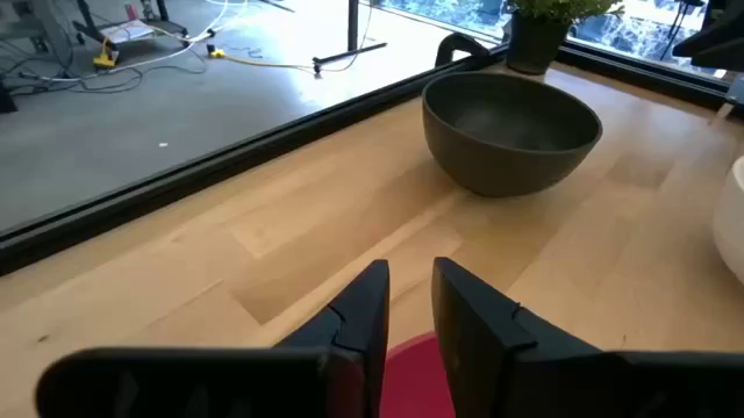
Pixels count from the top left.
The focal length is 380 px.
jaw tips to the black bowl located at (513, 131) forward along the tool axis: 0.298 metres
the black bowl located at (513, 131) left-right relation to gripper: Right
